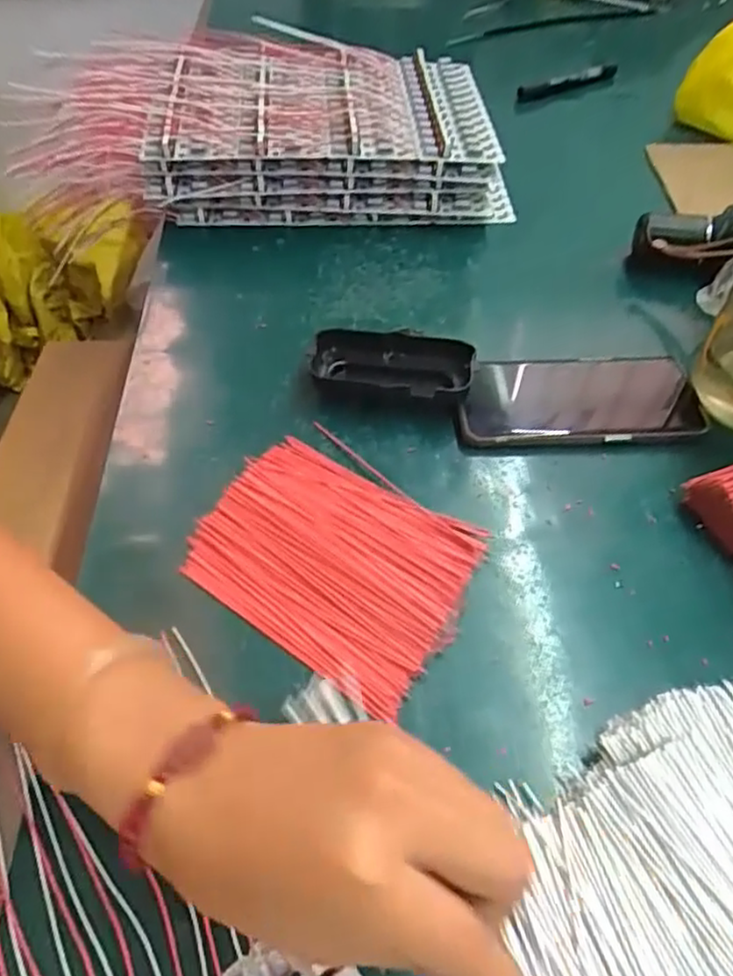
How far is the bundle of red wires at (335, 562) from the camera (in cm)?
38.5
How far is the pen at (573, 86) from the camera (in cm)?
75.3
